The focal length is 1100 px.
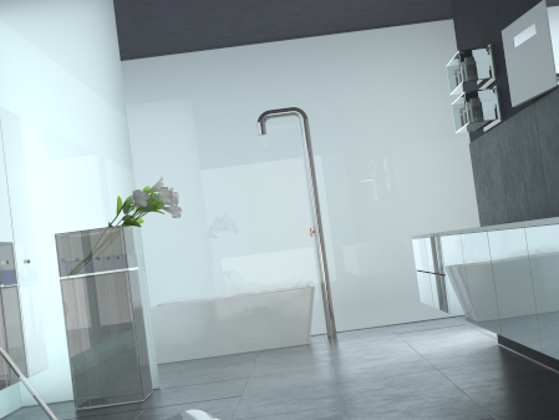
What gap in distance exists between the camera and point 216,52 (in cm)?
1409

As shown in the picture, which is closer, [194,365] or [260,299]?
[194,365]

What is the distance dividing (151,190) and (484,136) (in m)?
2.94

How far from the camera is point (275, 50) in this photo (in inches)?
554

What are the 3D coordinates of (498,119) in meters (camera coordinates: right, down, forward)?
(1.71, -0.71, 8.54)

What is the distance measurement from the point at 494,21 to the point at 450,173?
5766 millimetres

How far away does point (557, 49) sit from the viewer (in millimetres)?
6443

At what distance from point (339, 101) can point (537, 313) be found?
31.6 feet

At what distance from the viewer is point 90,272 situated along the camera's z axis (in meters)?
9.38

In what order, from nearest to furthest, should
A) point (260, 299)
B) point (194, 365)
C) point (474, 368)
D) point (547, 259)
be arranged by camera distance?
point (547, 259) → point (474, 368) → point (194, 365) → point (260, 299)

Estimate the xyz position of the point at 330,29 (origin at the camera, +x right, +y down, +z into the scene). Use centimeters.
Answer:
(64, -227, 1382)

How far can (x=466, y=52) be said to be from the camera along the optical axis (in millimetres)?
8571

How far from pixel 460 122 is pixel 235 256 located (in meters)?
5.39

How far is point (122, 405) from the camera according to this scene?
9.27 m

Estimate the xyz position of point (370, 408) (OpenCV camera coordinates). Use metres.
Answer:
(0.60, 1.30, 7.27)

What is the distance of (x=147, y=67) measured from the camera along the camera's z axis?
14105 millimetres

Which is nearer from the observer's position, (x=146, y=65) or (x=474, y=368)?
(x=474, y=368)

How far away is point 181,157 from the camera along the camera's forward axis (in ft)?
46.1

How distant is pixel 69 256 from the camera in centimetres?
939

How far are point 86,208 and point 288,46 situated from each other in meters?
4.78

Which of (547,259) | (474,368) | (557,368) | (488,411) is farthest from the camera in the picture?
(474,368)

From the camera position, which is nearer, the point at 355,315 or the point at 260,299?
the point at 260,299

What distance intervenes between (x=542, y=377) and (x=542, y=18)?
2.53 m
